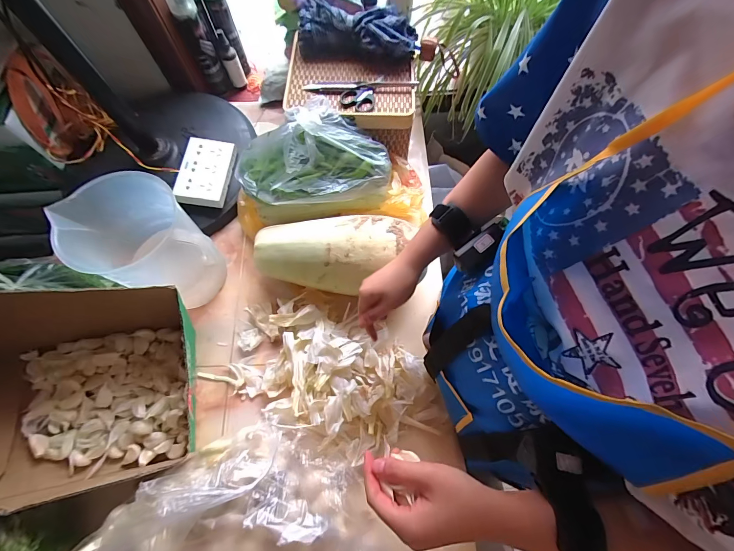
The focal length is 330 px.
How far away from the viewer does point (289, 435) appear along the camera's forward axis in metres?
0.489

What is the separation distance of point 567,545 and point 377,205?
0.533m

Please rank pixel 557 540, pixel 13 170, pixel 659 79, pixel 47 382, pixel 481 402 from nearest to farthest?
pixel 659 79
pixel 557 540
pixel 481 402
pixel 47 382
pixel 13 170

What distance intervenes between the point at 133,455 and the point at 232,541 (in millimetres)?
192

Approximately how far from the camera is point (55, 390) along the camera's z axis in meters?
0.489

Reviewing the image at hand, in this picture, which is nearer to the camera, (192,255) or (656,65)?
(656,65)

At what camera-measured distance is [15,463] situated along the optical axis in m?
0.456

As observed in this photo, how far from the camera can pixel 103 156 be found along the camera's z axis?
72.5cm

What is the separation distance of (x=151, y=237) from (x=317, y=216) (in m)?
0.298

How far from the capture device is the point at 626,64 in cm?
20.2

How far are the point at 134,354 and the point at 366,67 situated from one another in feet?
2.156

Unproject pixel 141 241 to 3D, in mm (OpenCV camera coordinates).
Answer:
(-399, -59, 580)

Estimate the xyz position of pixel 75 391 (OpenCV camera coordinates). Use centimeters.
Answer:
(-43.5, 17.2, 48.8)

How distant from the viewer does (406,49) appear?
59.7cm

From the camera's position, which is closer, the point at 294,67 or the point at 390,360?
the point at 390,360

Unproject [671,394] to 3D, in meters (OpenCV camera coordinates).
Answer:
(0.167, 0.065, 0.180)

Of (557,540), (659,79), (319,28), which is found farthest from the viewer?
(319,28)

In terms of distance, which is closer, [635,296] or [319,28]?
[635,296]

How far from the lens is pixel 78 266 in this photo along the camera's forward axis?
1.402ft

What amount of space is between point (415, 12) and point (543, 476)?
88.2cm

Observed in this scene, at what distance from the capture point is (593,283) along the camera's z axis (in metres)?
0.220

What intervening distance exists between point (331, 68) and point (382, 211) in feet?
0.970

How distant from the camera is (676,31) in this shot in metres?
0.174
